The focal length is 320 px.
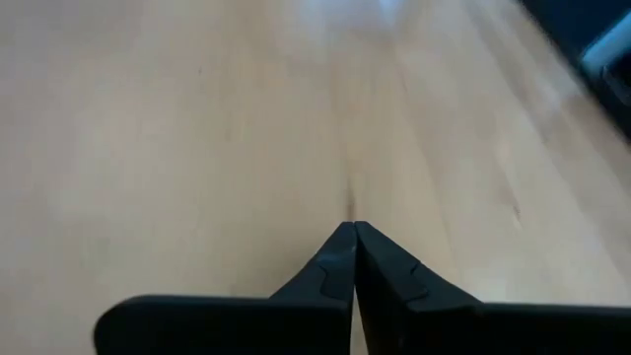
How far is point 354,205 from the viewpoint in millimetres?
131

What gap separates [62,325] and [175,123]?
7.6 cm

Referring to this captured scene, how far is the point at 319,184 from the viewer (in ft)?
0.431

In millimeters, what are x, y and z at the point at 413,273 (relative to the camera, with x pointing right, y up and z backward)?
(20, -20, -68)

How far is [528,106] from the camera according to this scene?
8.93 inches

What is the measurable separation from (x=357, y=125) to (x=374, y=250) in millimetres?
91

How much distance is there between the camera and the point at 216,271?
3.94 inches

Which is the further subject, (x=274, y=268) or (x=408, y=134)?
(x=408, y=134)

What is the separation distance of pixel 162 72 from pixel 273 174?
0.068 m

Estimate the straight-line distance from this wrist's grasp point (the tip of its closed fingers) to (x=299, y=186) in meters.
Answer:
0.030

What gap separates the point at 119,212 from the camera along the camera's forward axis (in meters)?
0.101

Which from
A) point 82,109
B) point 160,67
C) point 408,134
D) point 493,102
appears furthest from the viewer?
point 493,102

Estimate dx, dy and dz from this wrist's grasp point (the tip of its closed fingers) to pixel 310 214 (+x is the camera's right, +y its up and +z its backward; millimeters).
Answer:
(-13, 6, -13)

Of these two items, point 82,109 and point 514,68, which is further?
point 514,68

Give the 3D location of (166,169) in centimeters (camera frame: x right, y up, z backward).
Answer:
(-5.5, 0.4, -11.4)

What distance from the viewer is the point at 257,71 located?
158 millimetres

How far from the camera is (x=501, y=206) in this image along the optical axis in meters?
0.158

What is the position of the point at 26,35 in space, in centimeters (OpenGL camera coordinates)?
(-11.7, 5.8, -12.7)

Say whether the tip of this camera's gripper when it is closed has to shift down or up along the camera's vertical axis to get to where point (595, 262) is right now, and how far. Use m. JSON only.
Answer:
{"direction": "down", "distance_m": 0.022}

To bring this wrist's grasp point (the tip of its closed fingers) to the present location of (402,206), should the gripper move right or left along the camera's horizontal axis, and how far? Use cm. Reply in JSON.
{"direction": "right", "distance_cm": 2.7}

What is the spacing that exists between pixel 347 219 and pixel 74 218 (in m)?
0.091

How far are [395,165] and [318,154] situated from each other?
0.126 ft

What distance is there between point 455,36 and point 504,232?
0.174 metres

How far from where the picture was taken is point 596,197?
189 millimetres

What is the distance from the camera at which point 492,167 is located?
17.4 cm

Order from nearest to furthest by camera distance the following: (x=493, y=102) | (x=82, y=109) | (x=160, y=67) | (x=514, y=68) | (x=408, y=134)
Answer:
(x=82, y=109)
(x=160, y=67)
(x=408, y=134)
(x=493, y=102)
(x=514, y=68)

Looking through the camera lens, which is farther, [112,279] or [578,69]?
[578,69]
